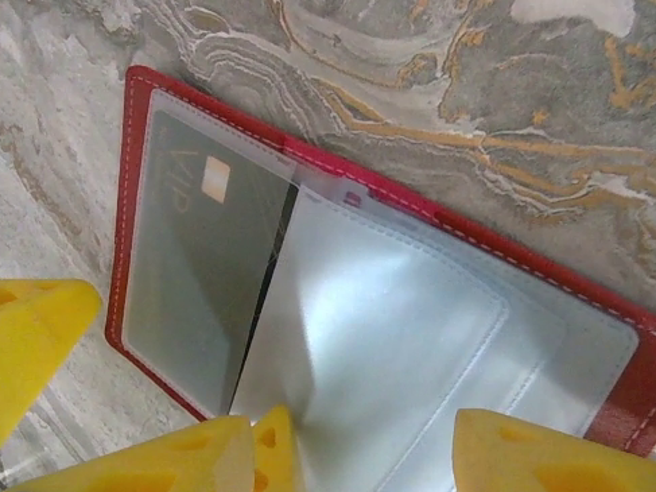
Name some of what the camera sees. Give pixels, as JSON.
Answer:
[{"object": "upturned clear leaf", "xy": [387, 318]}]

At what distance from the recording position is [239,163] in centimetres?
13.7

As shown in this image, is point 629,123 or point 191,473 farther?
point 629,123

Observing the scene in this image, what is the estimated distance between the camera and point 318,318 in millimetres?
133

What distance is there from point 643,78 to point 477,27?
0.03 m

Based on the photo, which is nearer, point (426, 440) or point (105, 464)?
point (105, 464)

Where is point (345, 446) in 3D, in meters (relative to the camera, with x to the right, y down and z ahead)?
(0.005, 0.053, 0.140)

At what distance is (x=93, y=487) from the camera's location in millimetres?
70

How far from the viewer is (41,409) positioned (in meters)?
0.26

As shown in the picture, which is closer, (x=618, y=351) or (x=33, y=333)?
(x=618, y=351)

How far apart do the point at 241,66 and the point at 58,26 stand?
0.09 metres

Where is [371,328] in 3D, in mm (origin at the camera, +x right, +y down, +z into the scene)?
(10, 20, 126)

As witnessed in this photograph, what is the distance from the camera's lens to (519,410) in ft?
0.37

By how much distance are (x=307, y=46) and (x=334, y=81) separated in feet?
0.04

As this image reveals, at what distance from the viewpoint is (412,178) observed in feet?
0.39

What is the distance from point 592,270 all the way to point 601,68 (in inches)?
1.50

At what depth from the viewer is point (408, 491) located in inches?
5.23

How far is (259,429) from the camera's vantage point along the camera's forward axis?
13.9 centimetres
